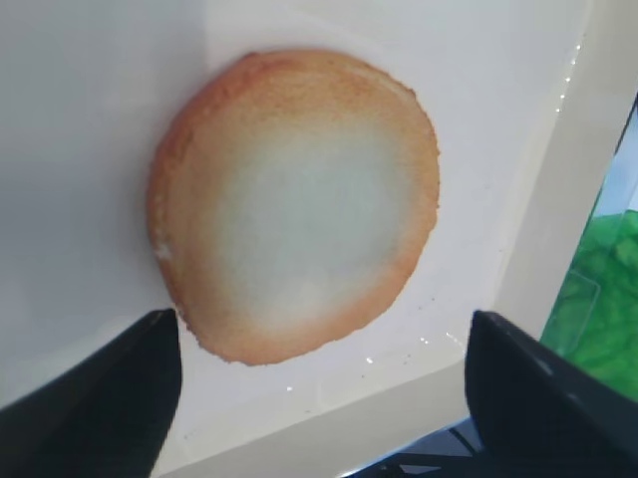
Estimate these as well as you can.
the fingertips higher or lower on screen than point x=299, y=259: lower
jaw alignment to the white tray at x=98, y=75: left 5.1 cm and up 5.9 cm
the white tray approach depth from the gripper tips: 1.4 cm
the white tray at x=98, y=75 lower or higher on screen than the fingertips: higher
